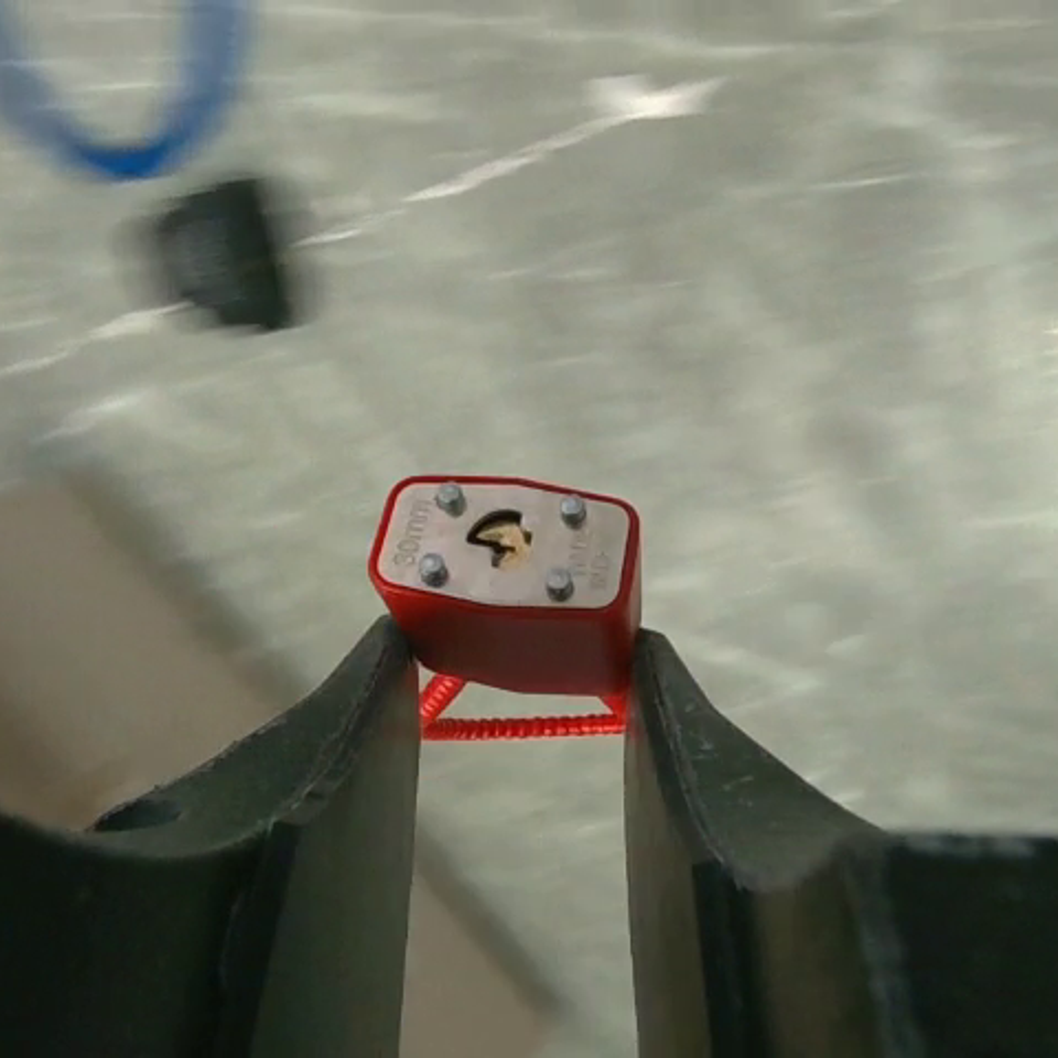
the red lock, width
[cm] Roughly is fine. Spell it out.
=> three centimetres
